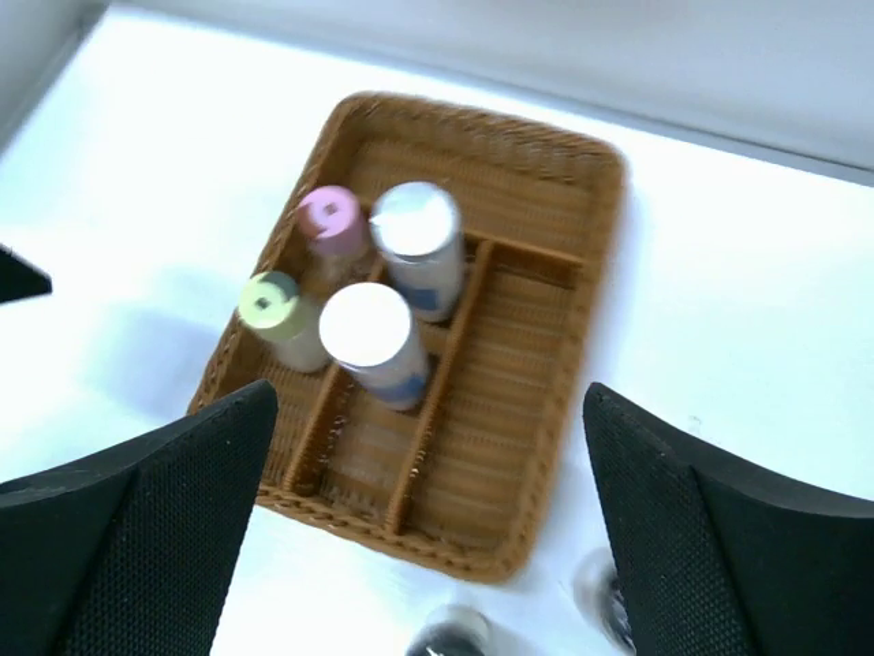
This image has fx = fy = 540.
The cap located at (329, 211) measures 51 millimetres across.
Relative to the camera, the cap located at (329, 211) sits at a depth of 425 millimetres.
